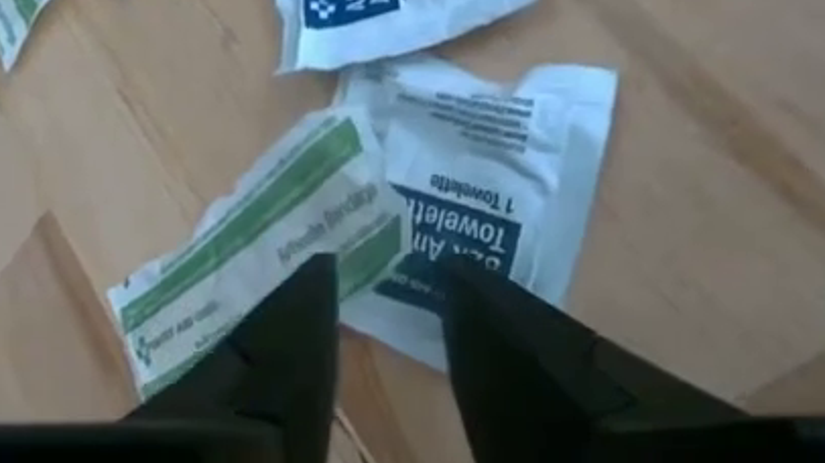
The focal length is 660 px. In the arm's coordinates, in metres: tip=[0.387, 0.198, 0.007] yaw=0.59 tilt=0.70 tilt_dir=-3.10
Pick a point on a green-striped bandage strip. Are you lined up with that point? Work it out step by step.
Green-striped bandage strip: pixel (265, 250)
Going straight down, the gripper lands at: (427, 267)
Error right in the image ≈ -0.037 m
Error up in the image ≈ 0.000 m
Image right, in the arm's axes = (cos(yaw), sin(yaw)) = (cos(0.59), sin(0.59)) = (0.831, 0.556)
Image up, in the arm's axes = (-sin(yaw), cos(yaw)) = (-0.556, 0.831)
Move = error right × image right + error up × image up = -0.037 × (0.831, 0.556) + 0.000 × (-0.556, 0.831) = (-0.031, -0.021) m
Goal = tip + move = (0.387, 0.198) + (-0.031, -0.021) = (0.356, 0.177) m
Length of the move = √((-0.031)² + (-0.021)²) = 0.037 m
Lined up (within 0.02 m)? 0.037 ≥ 0.02, so no
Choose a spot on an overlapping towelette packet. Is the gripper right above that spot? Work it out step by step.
Overlapping towelette packet: pixel (496, 185)
Going straight down, the gripper lands at: (427, 267)
Error right in the image ≈ 0.013 m
Error up in the image ≈ 0.016 m
Image right, in the arm's axes = (cos(yaw), sin(yaw)) = (cos(0.59), sin(0.59)) = (0.831, 0.556)
Image up, in the arm's axes = (-sin(yaw), cos(yaw)) = (-0.556, 0.831)
Move = error right × image right + error up × image up = 0.013 × (0.831, 0.556) + 0.016 × (-0.556, 0.831) = (0.002, 0.021) m
Goal = tip + move = (0.387, 0.198) + (0.002, 0.021) = (0.389, 0.219) m
Length of the move = √(0.002² + 0.021²) = 0.021 m
Lined up (within 0.02 m)? 0.021 ≥ 0.02, so no
